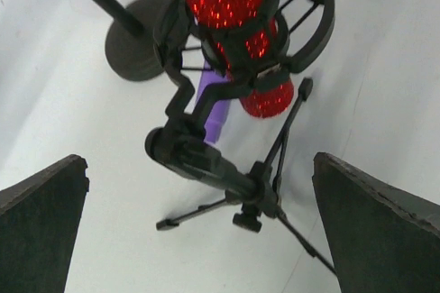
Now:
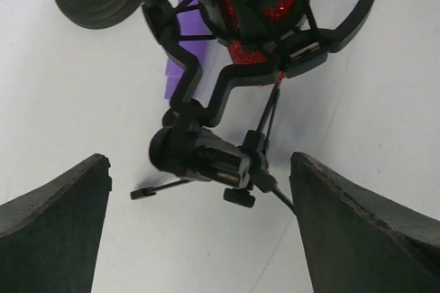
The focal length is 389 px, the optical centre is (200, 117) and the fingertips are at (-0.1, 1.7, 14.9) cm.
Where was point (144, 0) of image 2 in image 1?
[157, 41]
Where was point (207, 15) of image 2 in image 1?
[205, 52]
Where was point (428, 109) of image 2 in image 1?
[433, 149]
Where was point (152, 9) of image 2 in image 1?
[161, 46]
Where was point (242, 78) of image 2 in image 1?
[221, 93]
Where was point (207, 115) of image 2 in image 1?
[192, 119]
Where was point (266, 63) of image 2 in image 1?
[240, 81]
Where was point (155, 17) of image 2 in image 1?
[163, 52]
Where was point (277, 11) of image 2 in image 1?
[253, 45]
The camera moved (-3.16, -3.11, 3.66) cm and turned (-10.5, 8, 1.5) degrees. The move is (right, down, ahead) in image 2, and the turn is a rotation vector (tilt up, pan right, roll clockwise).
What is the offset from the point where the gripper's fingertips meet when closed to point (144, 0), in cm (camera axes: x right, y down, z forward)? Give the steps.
Same point in image 1: (157, 41)
Lens distortion: small
With the camera's turn undone = (157, 41) rotated by (10.5, -8, -1.5) degrees = (93, -38)
Shift in x = 93 - 144 = -51 px
Pixels from centre = 93 - 200 = -107 px
Depth = (focal length · move right - pixels from centre · move ahead) / shift = (389 · (-3.16) - (-107) · 3.66) / (-51) = (-1229.24 - (-391.62)) / (-51) = -837.62 / (-51) = 16.4 cm
Right of the camera = (x - centre x) · depth / focal length = (144 - 200) · 16.4 / 389 = -2.4 cm
Down from the camera = (y - centre y) · depth / focal length = (0 - 117) · 16.4 / 389 = -4.9 cm
From the fingertips = (right, down, depth) - fingertips = (-2.4, -4.9, 16.4) - (-0.1, 1.7, 14.9) = (-2.3, -6.6, 1.5) cm
Would closing now pinch that exact spot? no
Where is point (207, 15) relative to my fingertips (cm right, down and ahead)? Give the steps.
Same point in image 1: (205, 52)
Lens distortion: small
With the camera's turn undone = (205, 52) rotated by (10.5, -8, -1.5) degrees = (146, -25)
Shift in x = 146 - 207 = -61 px
Pixels from centre = 146 - 200 = -54 px
Depth = (focal length · move right - pixels from centre · move ahead) / shift = (389 · (-3.16) - (-54) · 3.66) / (-61) = (-1229.24 - (-197.64)) / (-61) = -1031.6 / (-61) = 16.9 cm
Right of the camera = (x - centre x) · depth / focal length = (207 - 200) · 16.9 / 389 = 0.3 cm
Down from the camera = (y - centre y) · depth / focal length = (15 - 117) · 16.9 / 389 = -4.4 cm
From the fingertips = (right, down, depth) - fingertips = (0.3, -4.4, 16.9) - (-0.1, 1.7, 14.9) = (0.4, -6.1, 2.0) cm
Would closing now pinch that exact spot? no
